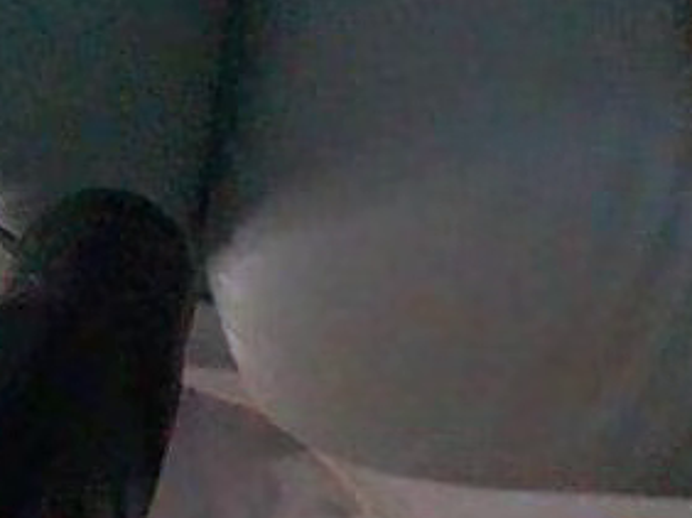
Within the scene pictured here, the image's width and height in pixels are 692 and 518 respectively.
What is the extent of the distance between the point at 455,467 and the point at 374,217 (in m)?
0.106

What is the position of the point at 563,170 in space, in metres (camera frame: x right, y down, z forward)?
(0.056, -0.023, 0.249)

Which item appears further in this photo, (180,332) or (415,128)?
(415,128)

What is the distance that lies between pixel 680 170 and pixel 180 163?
0.126 meters

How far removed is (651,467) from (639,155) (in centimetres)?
10.3

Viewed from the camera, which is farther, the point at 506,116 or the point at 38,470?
the point at 506,116

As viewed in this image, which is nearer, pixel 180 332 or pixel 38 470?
pixel 38 470

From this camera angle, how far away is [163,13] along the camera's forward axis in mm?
236

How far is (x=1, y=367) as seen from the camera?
7.2 cm

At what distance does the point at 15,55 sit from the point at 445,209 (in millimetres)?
108

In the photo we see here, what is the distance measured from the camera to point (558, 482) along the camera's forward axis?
31.7 cm

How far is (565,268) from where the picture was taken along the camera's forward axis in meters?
0.256

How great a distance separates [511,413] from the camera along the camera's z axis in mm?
290

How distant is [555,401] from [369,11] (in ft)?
0.395

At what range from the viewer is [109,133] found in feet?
0.748

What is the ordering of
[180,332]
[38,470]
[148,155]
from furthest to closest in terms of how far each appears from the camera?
[148,155], [180,332], [38,470]

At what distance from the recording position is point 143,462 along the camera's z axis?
8.3 centimetres

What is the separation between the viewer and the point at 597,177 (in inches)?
9.78

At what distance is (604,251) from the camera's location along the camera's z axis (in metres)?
0.253

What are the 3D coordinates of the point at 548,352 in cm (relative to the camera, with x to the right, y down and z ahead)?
(5.6, 2.6, 27.0)

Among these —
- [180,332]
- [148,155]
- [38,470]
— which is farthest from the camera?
[148,155]

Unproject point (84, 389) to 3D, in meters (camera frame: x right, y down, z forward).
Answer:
(-0.019, 0.009, 0.074)

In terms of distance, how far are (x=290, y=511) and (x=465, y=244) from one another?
1.627 feet
